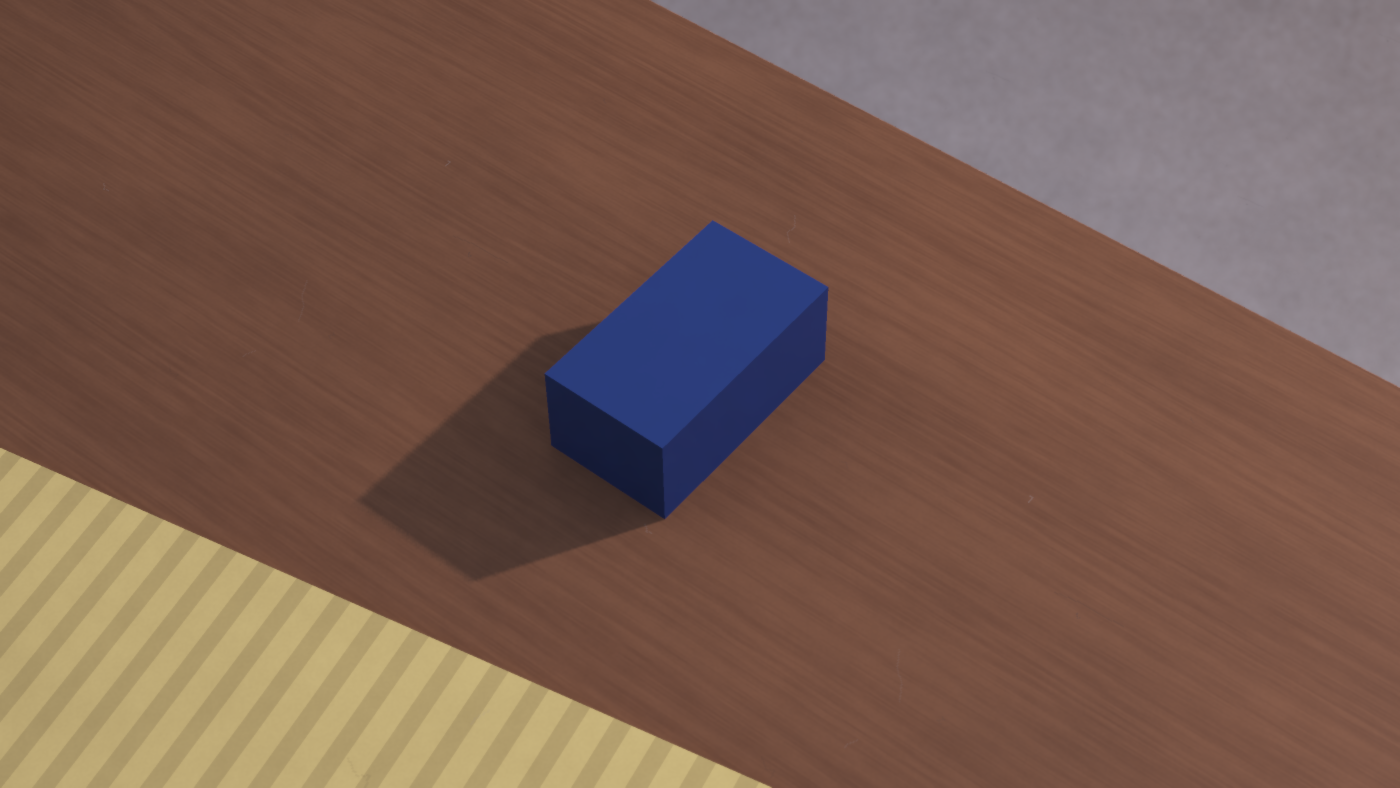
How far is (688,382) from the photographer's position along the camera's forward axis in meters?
0.51

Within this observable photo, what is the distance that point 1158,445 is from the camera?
1.724 ft

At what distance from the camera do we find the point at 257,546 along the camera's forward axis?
1.674 ft

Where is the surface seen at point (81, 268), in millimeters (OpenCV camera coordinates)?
(-148, -30, 562)

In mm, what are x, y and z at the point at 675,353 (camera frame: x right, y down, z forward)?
(-5, -9, 511)

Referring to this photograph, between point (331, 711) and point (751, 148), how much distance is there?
18.7 cm

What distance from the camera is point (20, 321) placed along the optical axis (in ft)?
1.81

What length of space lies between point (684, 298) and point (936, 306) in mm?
67

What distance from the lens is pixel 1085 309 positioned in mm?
551

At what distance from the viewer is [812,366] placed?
0.54 m

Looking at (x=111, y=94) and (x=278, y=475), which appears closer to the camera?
(x=278, y=475)

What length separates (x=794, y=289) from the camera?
52.2cm

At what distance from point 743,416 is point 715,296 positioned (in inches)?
1.08

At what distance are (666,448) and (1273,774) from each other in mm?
141

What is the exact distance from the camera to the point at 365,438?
0.53m

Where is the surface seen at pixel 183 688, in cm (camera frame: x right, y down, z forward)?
(-10.7, 6.1, 48.4)

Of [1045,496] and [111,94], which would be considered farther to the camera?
[111,94]

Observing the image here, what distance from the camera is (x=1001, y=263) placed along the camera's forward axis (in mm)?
561

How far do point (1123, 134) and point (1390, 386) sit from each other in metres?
1.11

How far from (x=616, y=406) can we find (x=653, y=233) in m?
0.08
